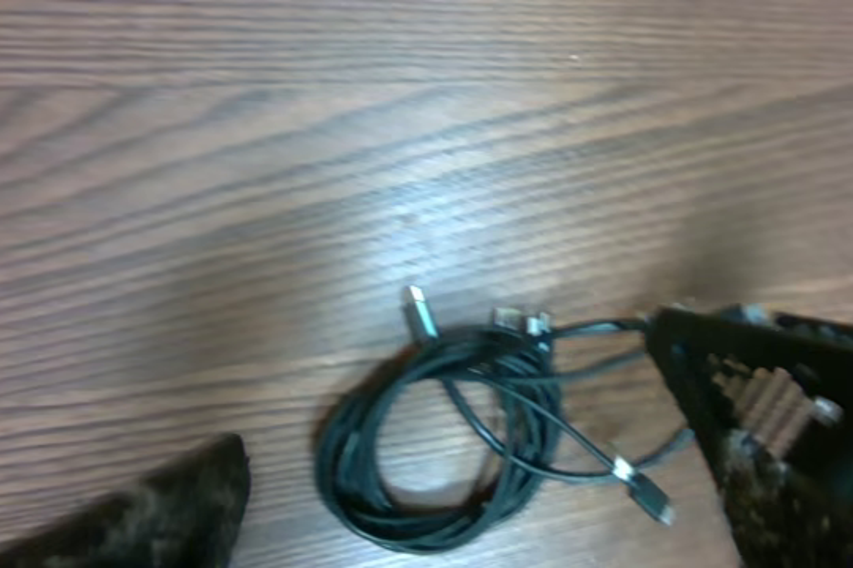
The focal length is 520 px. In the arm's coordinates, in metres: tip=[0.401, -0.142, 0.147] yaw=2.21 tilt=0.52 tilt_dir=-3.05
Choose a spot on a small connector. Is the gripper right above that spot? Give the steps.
Small connector: pixel (420, 321)
Going straight down, the gripper lands at: (398, 351)
Gap right in the picture ~ 0.010 m
Gap up in the picture ~ 0.015 m
Picture right, in the arm's axes = (cos(yaw), sin(yaw)) = (cos(2.21), sin(2.21)) = (-0.597, 0.803)
Picture up, in the arm's axes = (-sin(yaw), cos(yaw)) = (-0.803, -0.597)
Move = gap right * picture right + gap up * picture up = 0.010 * (-0.597, 0.803) + 0.015 * (-0.803, -0.597) = (-0.018, -0.001) m
New position = tip + move = (0.401, -0.142) + (-0.018, -0.001) = (0.383, -0.143) m
Distance to move = sqrt((-0.018)**2 + (-0.001)**2) = 0.018 m
Lined up (within 0.02 m)? 0.018 < 0.02, so yes
